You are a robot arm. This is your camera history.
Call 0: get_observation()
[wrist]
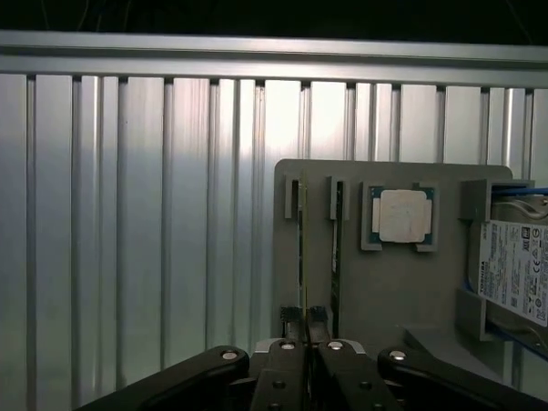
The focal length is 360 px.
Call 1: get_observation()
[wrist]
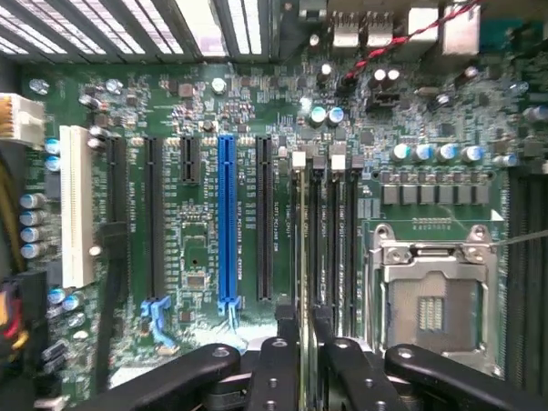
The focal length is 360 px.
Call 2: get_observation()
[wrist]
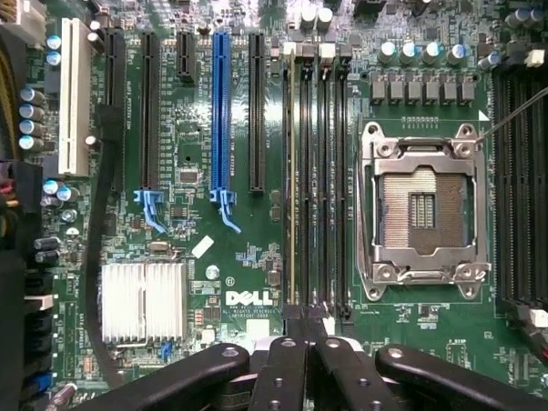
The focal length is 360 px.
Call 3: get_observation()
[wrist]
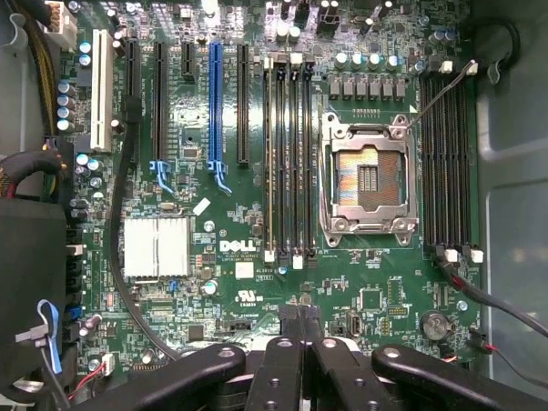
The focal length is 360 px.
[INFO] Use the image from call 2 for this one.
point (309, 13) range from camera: 8.0 in
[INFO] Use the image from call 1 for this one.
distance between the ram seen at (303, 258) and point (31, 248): 5.9 in
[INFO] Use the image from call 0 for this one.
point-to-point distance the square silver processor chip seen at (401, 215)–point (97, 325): 11.0 in
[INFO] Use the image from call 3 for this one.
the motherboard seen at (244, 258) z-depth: 10.5 in
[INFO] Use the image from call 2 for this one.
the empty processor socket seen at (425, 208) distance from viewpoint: 8.1 in
